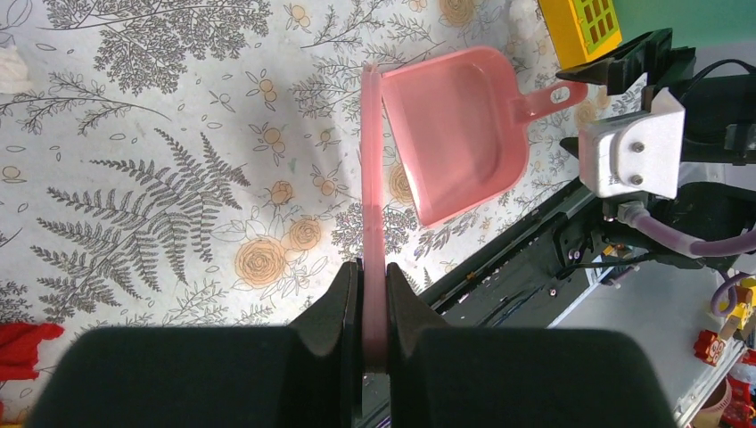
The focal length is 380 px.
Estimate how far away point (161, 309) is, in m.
0.275
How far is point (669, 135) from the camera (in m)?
0.206
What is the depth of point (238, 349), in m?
0.033
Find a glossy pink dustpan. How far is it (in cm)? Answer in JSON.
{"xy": [460, 111], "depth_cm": 37.2}
